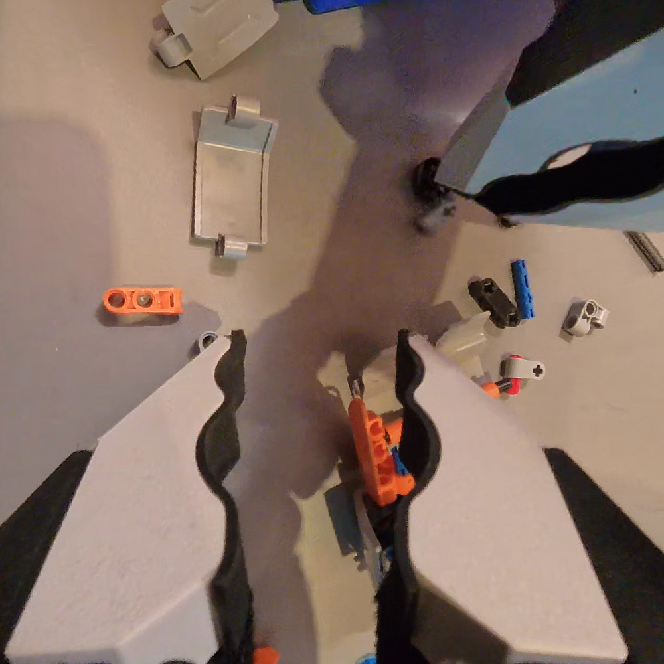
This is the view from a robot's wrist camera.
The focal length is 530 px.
pixel (x=568, y=33) depth value:
11.1 centimetres
distance from camera to pixel (x=648, y=612):
6.4 centimetres
measured distance pixel (x=568, y=33) to pixel (x=592, y=4):
0.8 centimetres
spatial distance pixel (x=134, y=463) to pixel (x=239, y=158):
12.6 centimetres
